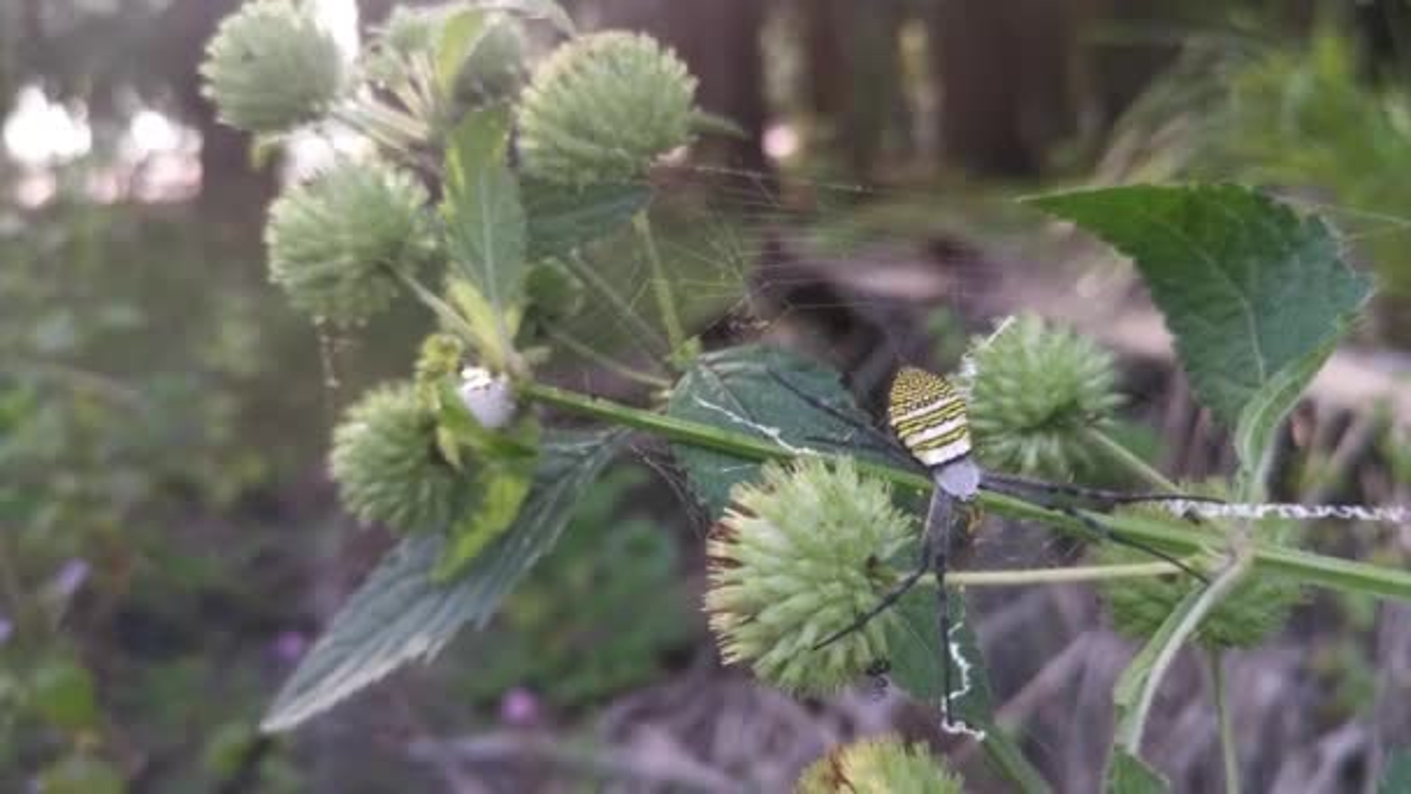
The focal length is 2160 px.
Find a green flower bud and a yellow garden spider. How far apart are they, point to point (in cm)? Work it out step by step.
Green flower bud: pixel (804, 574), depth ≈ 22.5 cm
Yellow garden spider: pixel (959, 488), depth ≈ 23.1 cm
Difference in the image plane ≈ 1.9 cm
Depth difference = 23.1 - 22.5 = 0.6 cm
Total distance = sqrt(difference in the image plane^2 + depth difference^2) = sqrt(1.9^2 + 0.6^2) = 2.0 cm
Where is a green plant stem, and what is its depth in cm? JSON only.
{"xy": [1054, 574], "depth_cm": 21.8}
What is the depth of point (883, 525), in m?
0.227
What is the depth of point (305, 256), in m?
0.294
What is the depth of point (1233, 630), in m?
0.252
